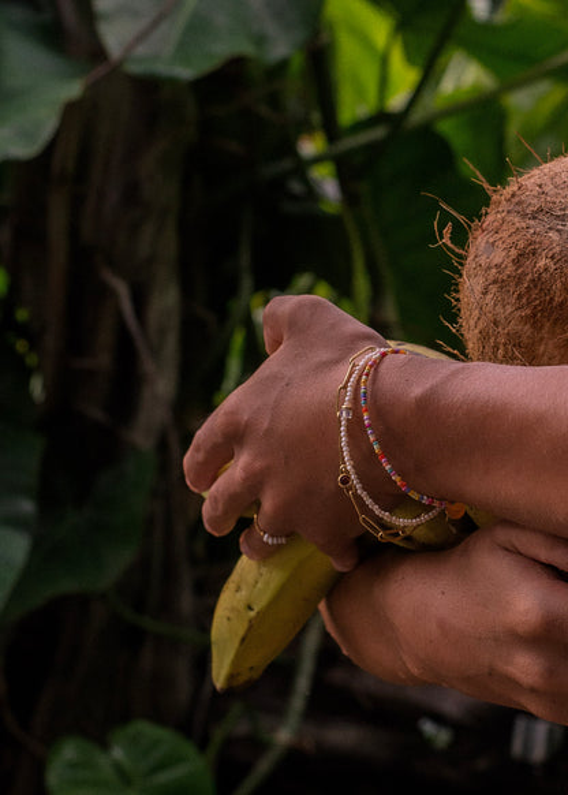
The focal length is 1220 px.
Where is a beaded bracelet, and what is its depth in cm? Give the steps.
Pixel: (347, 463)
Edge pixels: (351, 357), (385, 540)
Span in the image = sqrt((385 - 351)^2 + (540 - 357)^2) = 186 px
Physical span ≈ 6.8 cm
Depth = focal length * physical span / span in the image = 1220 * 6.8 / 186 = 44.6 cm
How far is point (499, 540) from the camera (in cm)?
44.2
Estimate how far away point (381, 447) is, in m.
0.440
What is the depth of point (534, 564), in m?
0.430
